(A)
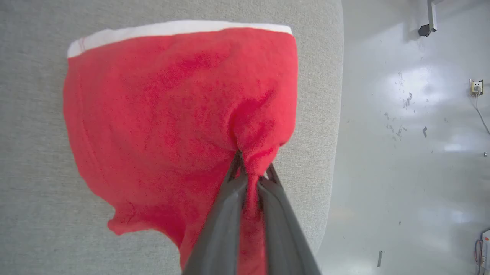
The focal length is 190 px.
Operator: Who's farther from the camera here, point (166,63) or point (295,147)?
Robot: point (295,147)
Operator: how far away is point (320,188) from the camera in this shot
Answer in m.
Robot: 0.259 m
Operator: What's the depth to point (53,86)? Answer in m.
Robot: 0.139 m
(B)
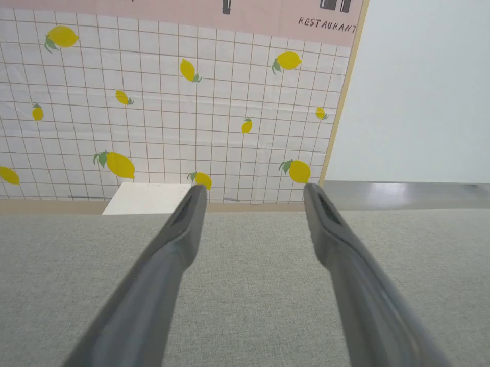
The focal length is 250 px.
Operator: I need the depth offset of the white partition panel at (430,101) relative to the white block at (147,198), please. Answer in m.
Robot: 0.270 m
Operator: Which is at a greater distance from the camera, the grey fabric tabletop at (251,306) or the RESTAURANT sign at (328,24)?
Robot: the RESTAURANT sign
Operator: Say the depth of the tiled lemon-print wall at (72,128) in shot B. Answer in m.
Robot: 0.708 m
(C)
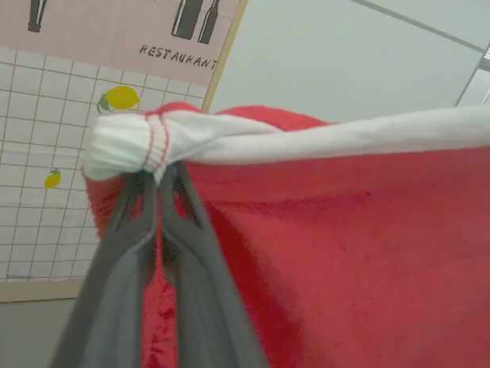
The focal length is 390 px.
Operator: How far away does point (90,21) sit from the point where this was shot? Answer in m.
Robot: 0.618 m
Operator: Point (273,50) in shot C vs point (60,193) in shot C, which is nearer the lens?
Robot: point (60,193) in shot C
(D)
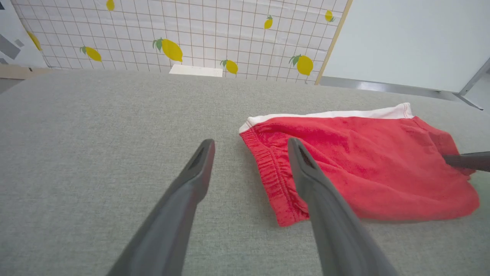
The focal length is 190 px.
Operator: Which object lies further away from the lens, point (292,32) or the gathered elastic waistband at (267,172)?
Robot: point (292,32)
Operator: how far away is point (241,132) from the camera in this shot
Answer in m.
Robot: 0.218 m
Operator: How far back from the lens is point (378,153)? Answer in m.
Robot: 0.224 m
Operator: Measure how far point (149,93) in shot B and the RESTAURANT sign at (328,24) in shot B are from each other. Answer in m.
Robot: 0.535 m
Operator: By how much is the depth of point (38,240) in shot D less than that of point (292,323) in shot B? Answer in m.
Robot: 0.070 m
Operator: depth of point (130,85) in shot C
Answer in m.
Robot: 0.725 m
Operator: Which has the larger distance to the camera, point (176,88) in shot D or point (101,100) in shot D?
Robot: point (176,88) in shot D
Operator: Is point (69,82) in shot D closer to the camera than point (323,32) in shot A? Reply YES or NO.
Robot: NO
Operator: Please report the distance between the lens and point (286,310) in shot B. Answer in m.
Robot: 0.219 m
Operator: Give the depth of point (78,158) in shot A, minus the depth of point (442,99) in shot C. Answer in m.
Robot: -1.470 m
